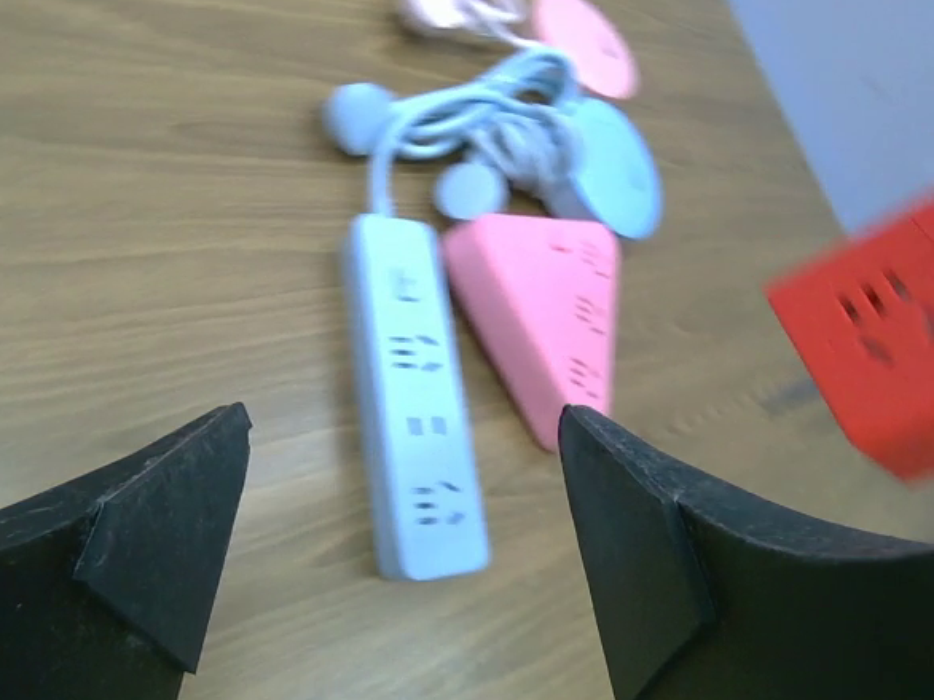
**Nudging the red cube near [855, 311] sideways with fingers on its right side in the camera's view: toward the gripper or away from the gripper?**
toward the gripper

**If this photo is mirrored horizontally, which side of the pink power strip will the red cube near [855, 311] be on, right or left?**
left

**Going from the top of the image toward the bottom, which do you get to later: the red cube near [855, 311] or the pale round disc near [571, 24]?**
the red cube

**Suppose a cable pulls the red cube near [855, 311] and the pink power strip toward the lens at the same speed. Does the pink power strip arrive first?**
no

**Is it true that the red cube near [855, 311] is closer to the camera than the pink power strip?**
yes

